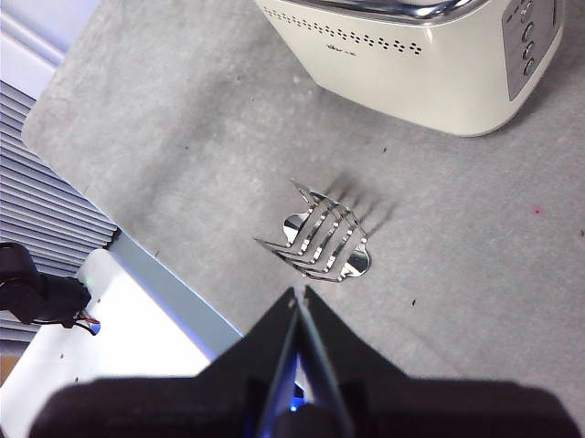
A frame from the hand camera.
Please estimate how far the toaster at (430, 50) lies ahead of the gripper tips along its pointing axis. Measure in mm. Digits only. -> 203
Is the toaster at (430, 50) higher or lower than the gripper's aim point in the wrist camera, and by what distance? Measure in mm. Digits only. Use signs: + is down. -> -76
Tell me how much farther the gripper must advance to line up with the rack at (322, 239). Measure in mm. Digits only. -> 305
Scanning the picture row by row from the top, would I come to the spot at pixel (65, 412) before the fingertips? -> no
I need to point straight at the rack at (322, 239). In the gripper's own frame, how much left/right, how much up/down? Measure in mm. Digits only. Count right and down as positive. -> (24, 113)
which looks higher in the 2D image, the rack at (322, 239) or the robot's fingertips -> the rack at (322, 239)
